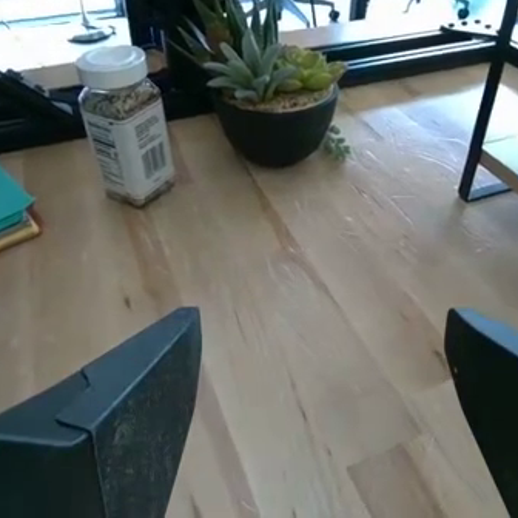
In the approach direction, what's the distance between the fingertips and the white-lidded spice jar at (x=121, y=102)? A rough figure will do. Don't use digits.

twenty-four centimetres

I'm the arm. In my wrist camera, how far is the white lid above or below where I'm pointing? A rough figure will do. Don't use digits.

up five centimetres

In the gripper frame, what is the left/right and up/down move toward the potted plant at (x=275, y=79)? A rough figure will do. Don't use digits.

left one centimetre, up four centimetres

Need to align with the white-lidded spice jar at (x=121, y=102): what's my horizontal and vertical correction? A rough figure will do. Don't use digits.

left eleven centimetres, up three centimetres

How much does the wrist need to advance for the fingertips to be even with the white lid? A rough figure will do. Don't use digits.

twenty-three centimetres

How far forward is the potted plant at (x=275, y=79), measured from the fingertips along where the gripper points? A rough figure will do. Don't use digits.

twenty-nine centimetres

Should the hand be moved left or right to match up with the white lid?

left

